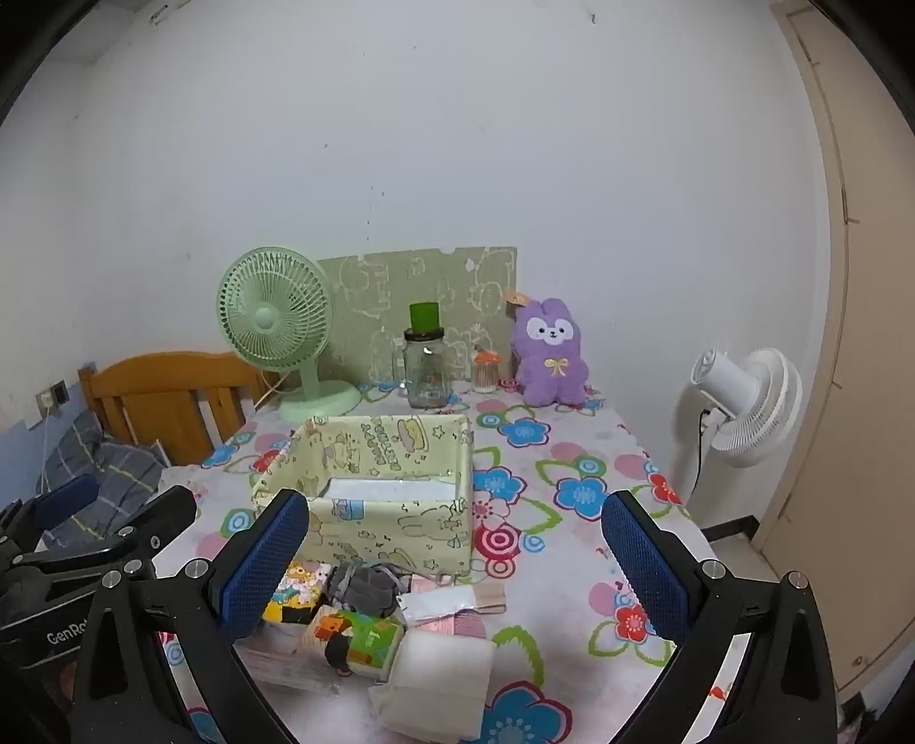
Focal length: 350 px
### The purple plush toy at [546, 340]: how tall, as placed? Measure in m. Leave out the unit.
0.155

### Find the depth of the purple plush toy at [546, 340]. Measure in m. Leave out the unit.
0.622

